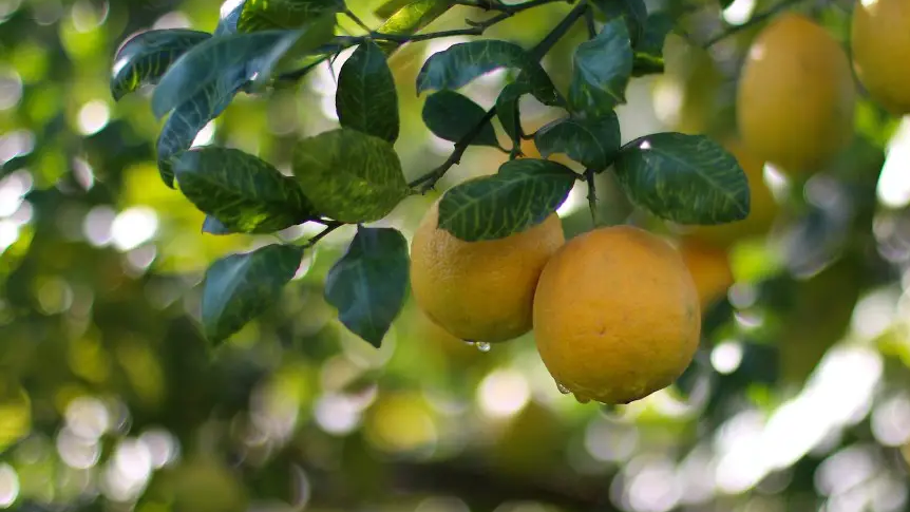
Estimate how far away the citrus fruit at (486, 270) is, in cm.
148.7
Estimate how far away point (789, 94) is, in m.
1.686
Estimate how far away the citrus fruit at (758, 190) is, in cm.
181.1
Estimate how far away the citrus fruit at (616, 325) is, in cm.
146.1
